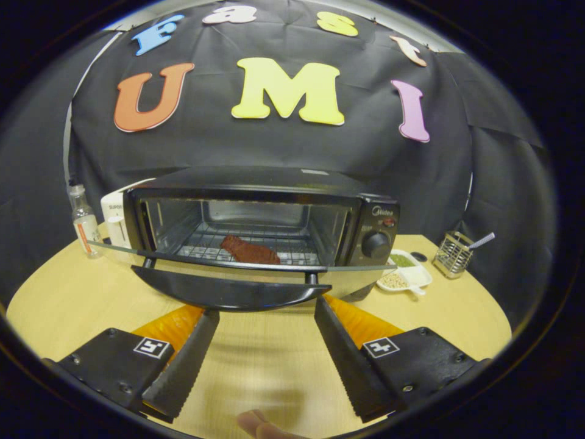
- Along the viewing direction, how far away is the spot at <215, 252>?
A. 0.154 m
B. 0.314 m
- B. 0.314 m
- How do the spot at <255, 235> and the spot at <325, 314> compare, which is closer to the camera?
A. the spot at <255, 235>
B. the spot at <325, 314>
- B. the spot at <325, 314>
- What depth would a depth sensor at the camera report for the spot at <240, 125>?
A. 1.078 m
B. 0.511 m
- B. 0.511 m
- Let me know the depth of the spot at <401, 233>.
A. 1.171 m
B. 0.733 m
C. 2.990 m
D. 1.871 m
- B. 0.733 m
